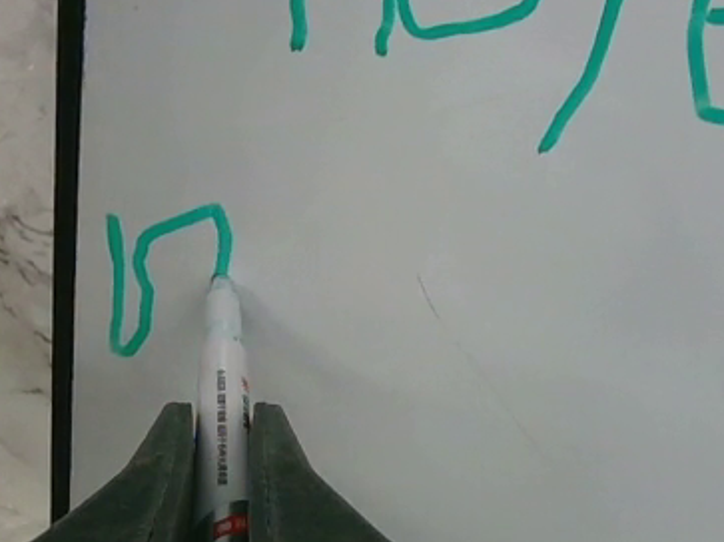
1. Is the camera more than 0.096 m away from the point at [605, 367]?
Yes
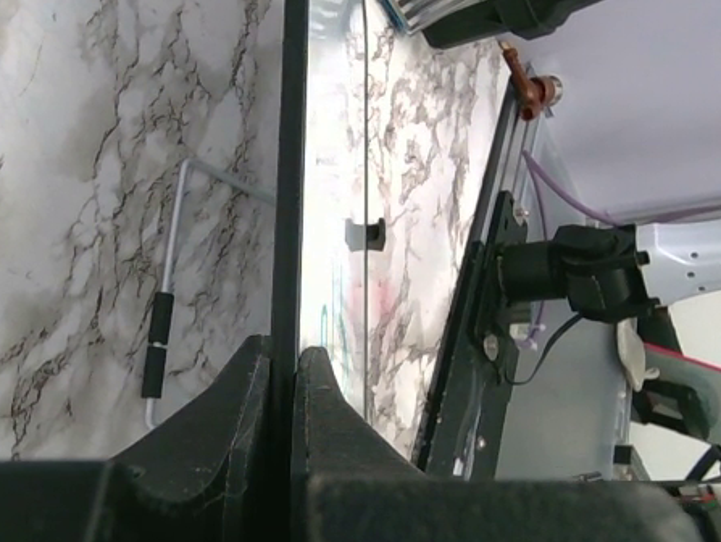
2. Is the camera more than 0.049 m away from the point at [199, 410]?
Yes
